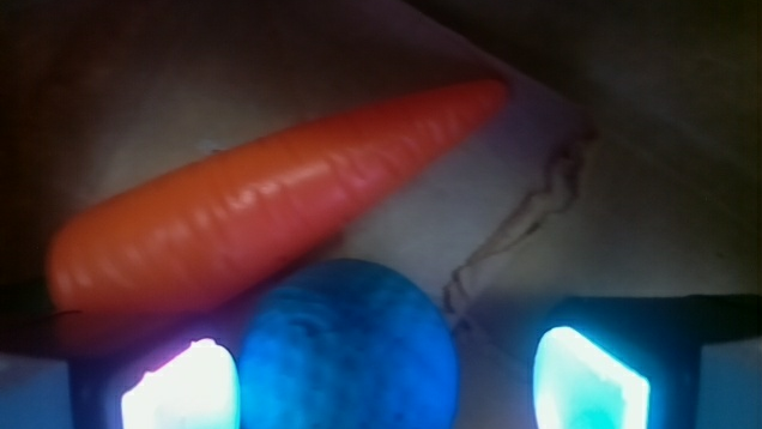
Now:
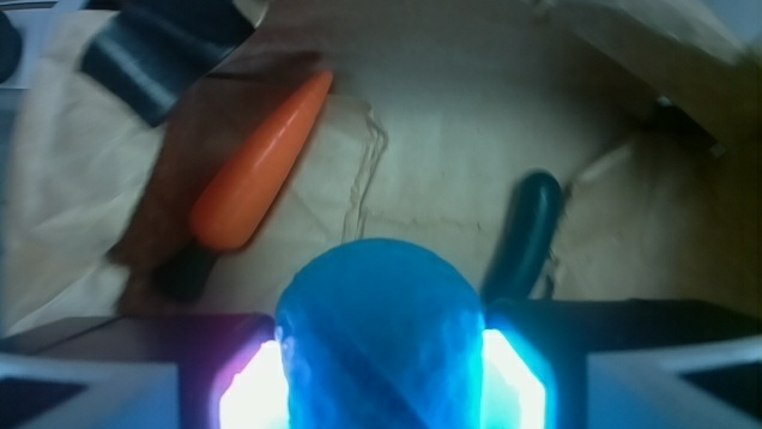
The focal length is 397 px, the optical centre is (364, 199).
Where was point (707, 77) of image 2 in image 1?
out of view
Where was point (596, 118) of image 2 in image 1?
out of view
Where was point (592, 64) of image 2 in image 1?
out of view
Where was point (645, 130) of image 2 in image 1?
out of view
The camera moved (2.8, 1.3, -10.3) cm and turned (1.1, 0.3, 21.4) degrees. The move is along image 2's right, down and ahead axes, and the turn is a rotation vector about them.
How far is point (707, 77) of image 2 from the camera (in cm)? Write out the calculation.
Same point in image 1: out of view, so can't triangulate
Estimated depth ≈ 11.9 cm
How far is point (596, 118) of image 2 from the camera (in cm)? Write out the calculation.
Same point in image 1: out of view, so can't triangulate
Estimated depth ≈ 19.9 cm
